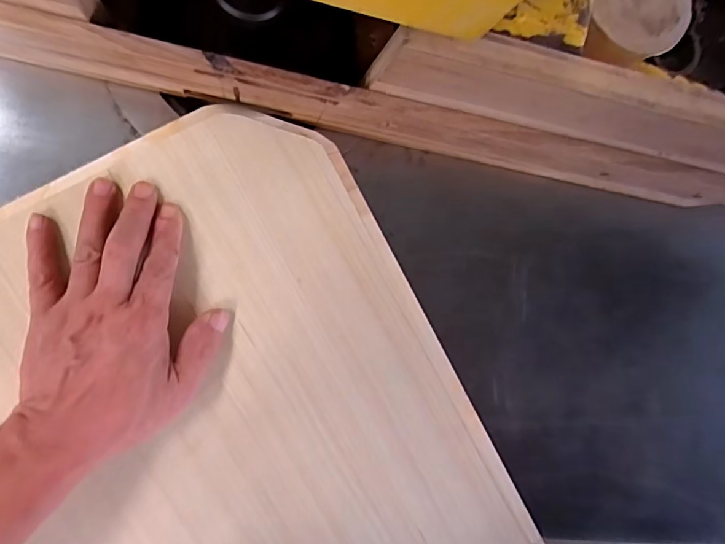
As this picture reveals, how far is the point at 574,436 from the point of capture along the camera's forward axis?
0.43m

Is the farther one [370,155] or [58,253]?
[370,155]

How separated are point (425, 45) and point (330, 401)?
0.834 feet

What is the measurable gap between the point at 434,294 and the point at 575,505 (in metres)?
0.24

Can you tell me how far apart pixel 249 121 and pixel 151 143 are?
7.1 centimetres

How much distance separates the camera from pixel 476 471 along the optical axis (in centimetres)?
39.1

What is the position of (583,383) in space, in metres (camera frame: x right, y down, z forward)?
(0.192, 0.097, 0.420)

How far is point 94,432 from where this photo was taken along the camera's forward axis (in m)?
0.27

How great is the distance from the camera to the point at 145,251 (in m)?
0.30

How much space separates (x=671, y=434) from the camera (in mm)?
447

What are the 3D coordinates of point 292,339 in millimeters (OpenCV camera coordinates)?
(-55, 51, 344)

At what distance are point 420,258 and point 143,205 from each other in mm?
212

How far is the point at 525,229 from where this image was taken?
0.40 metres

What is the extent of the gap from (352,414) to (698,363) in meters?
0.33

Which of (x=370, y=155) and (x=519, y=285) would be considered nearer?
(x=370, y=155)

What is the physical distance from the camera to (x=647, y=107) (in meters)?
0.25

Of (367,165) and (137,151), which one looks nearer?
(137,151)

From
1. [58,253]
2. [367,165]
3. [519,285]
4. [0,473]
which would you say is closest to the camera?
[0,473]

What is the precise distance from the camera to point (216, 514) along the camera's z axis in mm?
339

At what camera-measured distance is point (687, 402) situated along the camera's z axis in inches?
17.59

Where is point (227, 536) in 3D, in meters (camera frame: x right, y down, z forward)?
(-0.103, 0.198, 0.341)

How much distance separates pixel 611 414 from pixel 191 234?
0.39 m

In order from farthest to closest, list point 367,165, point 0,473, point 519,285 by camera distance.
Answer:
point 519,285 > point 367,165 > point 0,473
